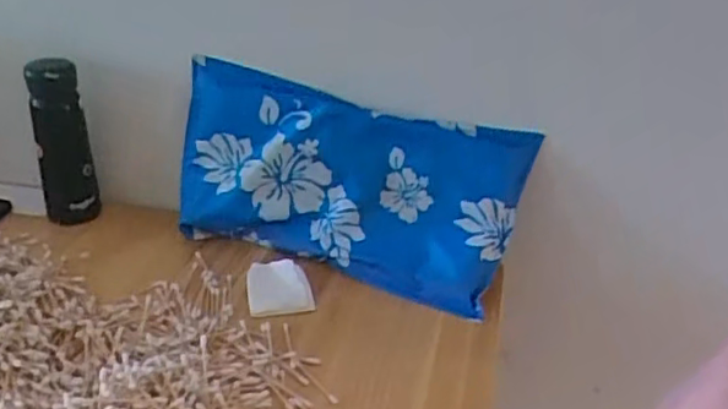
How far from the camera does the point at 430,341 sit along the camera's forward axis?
2.260 feet

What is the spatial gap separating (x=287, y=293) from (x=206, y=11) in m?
0.277

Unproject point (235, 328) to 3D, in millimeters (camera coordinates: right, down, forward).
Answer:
(-118, 115, 670)

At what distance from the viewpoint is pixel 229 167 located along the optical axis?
728 millimetres

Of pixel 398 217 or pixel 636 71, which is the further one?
pixel 636 71

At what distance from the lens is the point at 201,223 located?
75.5cm

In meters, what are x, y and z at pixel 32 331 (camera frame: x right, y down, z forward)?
(-0.287, 0.110, 0.630)

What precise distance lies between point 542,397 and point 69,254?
0.518 metres

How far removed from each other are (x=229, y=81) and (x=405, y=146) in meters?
0.179

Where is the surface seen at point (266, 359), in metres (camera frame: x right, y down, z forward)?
(-0.085, 0.136, 0.636)

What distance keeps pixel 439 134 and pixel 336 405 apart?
268 millimetres

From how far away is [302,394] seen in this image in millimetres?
610

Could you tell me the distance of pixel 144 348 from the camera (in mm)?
639

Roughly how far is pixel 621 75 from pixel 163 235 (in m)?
0.548

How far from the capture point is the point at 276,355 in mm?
642

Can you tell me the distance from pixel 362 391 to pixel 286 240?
188 millimetres

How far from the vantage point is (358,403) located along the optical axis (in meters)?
0.613

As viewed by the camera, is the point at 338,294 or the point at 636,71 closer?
the point at 338,294

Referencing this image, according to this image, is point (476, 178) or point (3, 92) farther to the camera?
point (3, 92)

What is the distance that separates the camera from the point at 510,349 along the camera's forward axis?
76.1 centimetres

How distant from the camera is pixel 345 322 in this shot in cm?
69.3
